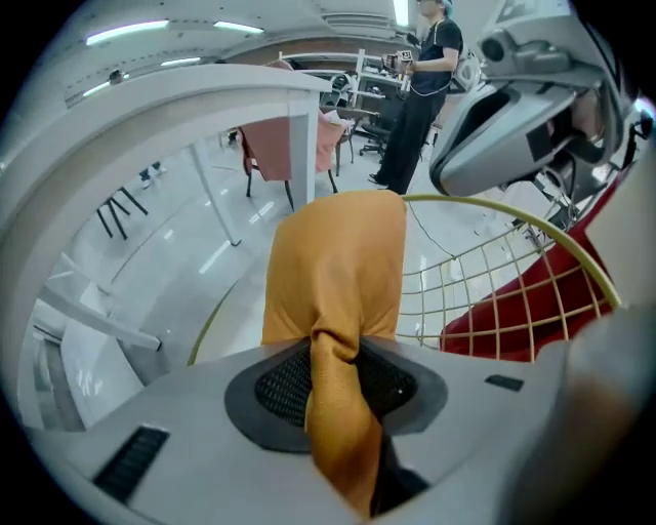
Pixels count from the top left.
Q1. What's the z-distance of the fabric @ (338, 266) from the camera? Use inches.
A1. roughly 4.1 inches

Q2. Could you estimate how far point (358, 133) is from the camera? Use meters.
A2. roughly 2.757 meters

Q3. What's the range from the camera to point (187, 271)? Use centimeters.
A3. roughly 73.1 centimeters

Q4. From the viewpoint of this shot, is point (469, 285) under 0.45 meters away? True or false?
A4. false

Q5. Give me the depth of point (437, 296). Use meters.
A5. roughly 0.899 meters

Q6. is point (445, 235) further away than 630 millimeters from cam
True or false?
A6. true

